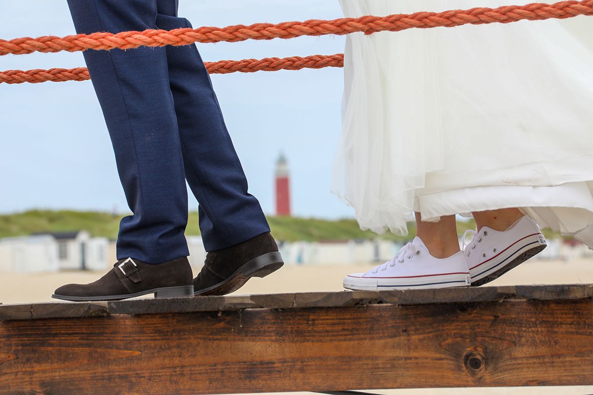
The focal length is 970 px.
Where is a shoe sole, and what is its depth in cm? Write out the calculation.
Pixel: (156, 291)
Edges: (54, 298), (192, 290)
Span in the image = √((192 - 54)² + (298 - 290)²) = 138 px
True span ≈ 29.3 cm
Distance = focal length × true span / span in the image = 970 × 29.3 / 138 = 205.9 cm
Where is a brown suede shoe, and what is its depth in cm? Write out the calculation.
Pixel: (134, 282)
Edges: (51, 295), (191, 273)
Span in the image = √((191 - 51)² + (295 - 273)²) = 142 px
True span ≈ 29.5 cm
Distance = focal length × true span / span in the image = 970 × 29.5 / 142 = 201.5 cm
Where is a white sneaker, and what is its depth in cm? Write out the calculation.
Pixel: (412, 271)
Edges: (344, 279), (466, 265)
Span in the image = √((466 - 344)² + (279 - 265)²) = 123 px
True span ≈ 26.2 cm
Distance = focal length × true span / span in the image = 970 × 26.2 / 123 = 206.6 cm
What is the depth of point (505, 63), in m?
2.024
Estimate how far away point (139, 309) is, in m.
1.844
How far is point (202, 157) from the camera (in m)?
2.212
